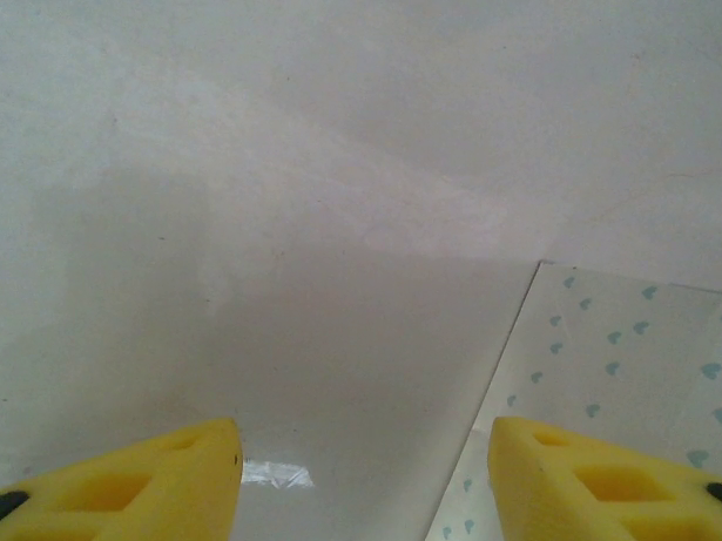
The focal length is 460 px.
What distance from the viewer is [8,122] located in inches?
3.35

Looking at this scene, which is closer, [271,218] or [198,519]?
[198,519]

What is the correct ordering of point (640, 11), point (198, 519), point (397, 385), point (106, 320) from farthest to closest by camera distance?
1. point (640, 11)
2. point (397, 385)
3. point (106, 320)
4. point (198, 519)

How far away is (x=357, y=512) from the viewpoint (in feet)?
0.412

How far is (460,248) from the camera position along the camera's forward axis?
132mm

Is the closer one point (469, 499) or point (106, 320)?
point (106, 320)

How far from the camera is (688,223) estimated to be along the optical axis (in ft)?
0.584

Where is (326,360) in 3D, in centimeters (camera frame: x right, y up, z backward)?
(-0.9, -2.3, -11.7)

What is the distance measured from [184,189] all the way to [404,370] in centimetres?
7.3

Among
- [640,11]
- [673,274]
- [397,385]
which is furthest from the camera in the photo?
[673,274]

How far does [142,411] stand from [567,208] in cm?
13.5

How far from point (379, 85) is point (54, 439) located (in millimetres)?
108

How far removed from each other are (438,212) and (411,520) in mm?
89

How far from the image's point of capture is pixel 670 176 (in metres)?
0.171

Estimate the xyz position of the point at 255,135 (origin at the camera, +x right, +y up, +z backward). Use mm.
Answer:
(-24, 31, -105)

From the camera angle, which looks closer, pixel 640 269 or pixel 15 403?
pixel 15 403

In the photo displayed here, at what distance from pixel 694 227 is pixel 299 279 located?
0.530 ft

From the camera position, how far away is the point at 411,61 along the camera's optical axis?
0.394 feet

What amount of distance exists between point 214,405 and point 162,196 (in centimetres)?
4.8

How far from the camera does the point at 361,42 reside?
0.373 ft

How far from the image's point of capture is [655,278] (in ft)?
0.565

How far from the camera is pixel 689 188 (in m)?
0.176

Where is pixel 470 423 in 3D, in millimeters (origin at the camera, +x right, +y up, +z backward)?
(33, -46, -139)
